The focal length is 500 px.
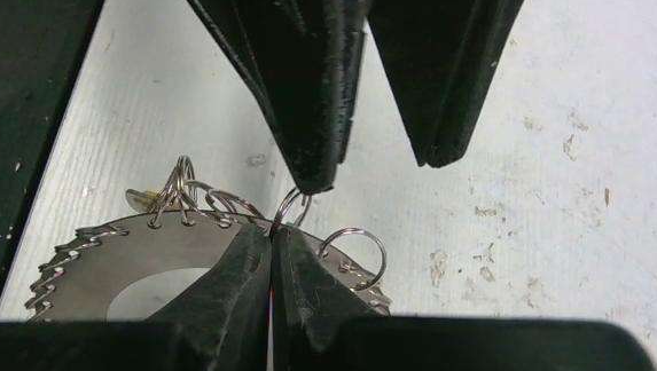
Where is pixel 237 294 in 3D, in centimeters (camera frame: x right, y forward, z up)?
(-1.7, 9.2, -2.0)

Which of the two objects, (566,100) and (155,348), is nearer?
(155,348)

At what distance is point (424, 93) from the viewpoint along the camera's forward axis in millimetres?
146

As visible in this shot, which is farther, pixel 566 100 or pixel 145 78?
pixel 566 100

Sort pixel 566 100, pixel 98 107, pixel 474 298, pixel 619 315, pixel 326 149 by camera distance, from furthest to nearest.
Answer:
1. pixel 566 100
2. pixel 619 315
3. pixel 474 298
4. pixel 98 107
5. pixel 326 149

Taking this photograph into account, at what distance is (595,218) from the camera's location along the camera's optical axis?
1.133ft

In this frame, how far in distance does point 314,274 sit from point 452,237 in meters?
0.22

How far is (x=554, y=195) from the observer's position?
34.0 centimetres

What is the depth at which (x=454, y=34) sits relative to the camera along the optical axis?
136mm

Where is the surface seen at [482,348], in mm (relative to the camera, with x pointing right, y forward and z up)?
(10, 34, -11)

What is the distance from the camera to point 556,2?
1.283 ft

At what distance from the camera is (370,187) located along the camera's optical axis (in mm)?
301

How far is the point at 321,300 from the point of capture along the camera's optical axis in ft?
0.30

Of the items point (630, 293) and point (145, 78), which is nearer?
point (145, 78)

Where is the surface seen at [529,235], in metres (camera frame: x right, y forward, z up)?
(0.125, 0.326, -0.031)

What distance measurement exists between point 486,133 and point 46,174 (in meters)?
0.27

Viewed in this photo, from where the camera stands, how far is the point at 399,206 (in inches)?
11.97

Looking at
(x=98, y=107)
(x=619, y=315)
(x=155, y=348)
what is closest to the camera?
(x=155, y=348)

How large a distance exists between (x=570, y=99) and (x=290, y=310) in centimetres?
34.3

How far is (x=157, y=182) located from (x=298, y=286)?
0.19 metres

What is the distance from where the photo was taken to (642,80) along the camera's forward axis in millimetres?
394

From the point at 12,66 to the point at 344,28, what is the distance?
236 mm
